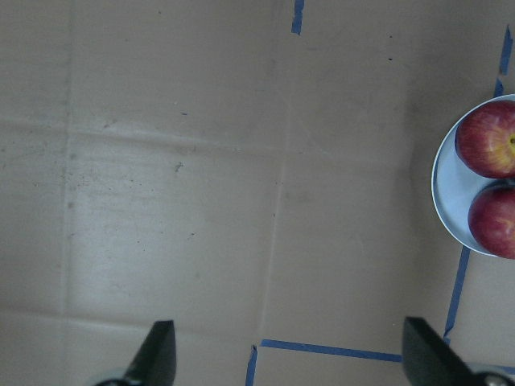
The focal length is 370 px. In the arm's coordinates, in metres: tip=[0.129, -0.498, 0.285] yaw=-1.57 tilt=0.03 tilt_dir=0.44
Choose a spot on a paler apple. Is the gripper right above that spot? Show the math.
Paler apple: pixel (485, 134)
Going straight down, the gripper lands at: (273, 221)
Error right in the picture: about 0.204 m
Error up in the picture: about 0.093 m
Picture right, in the arm's axes = (cos(yaw), sin(yaw)) = (cos(-1.57), sin(-1.57)) = (0.001, -1.000)
Picture up, in the arm's axes = (-sin(yaw), cos(yaw)) = (1.000, 0.001)
Move = error right * picture right + error up * picture up = 0.204 * (0.001, -1.000) + 0.093 * (1.000, 0.001) = (0.093, -0.204) m
Goal = tip + move = (0.129, -0.498) + (0.093, -0.204) = (0.222, -0.702) m
Distance to move = sqrt(0.093^2 + (-0.204)^2) = 0.224 m
Lined up (within 0.02 m)? 0.224 >= 0.02, so no
